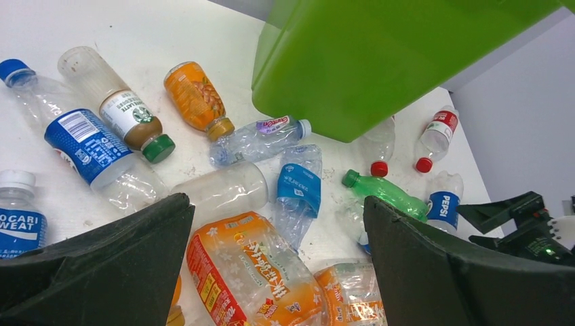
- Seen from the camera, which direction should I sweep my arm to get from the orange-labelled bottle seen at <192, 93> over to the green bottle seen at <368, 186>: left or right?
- right
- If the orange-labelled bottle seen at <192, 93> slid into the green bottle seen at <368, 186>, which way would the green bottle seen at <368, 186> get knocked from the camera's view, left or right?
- right
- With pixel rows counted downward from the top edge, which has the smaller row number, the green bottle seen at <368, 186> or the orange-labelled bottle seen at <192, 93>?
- the orange-labelled bottle
